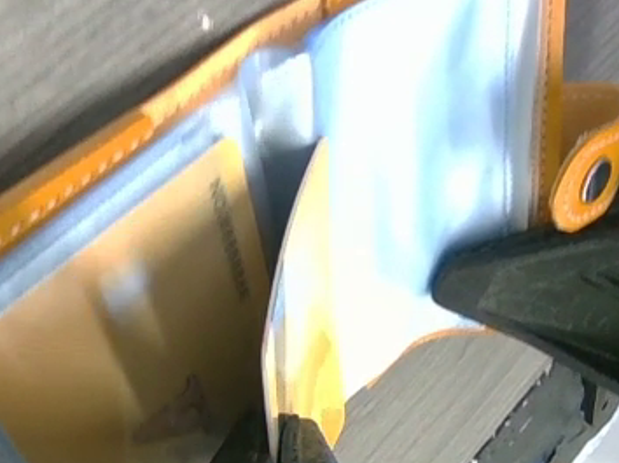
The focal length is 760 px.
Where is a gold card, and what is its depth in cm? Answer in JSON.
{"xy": [111, 367], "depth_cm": 11.8}
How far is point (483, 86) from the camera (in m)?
0.156
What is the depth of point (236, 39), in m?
0.119
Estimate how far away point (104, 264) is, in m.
0.110
